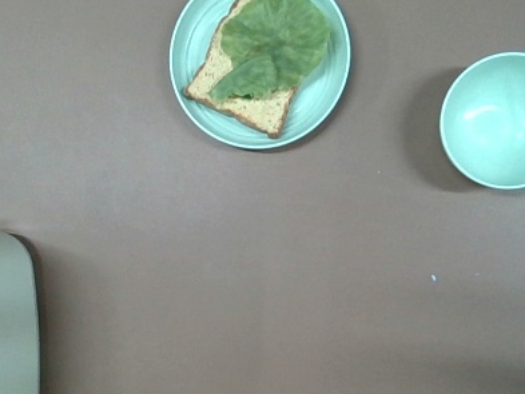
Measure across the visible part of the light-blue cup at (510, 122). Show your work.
Actual size ≈ 13.5 cm
Endpoints: (510, 52), (510, 188)
Apparent size = 188 - 52 = 136 px
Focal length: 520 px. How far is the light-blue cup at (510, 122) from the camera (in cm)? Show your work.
Depth = focal length * actual size / apparent size = 520 * 13.5 / 136 = 51.6 cm
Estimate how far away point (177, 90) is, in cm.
56.9
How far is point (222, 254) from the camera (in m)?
0.603
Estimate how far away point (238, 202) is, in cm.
59.6
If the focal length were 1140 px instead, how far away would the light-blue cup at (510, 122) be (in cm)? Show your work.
Depth = focal length * actual size / apparent size = 1140 * 13.5 / 136 = 113.2 cm
